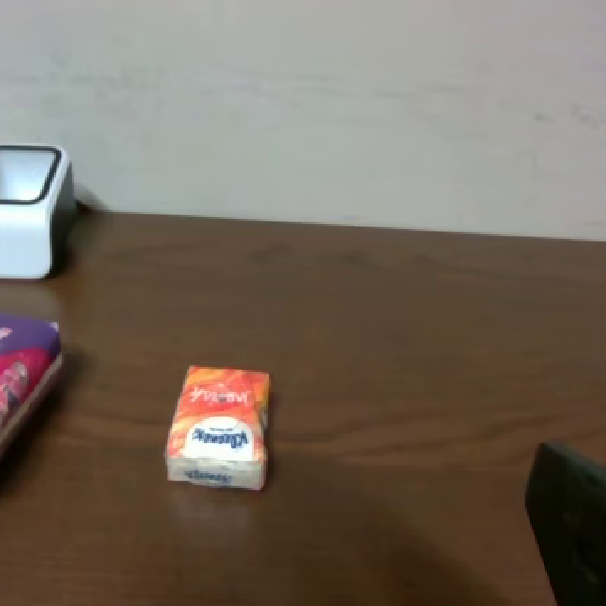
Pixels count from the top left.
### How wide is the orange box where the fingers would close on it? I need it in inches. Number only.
1.9

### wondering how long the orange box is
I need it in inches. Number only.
2.8

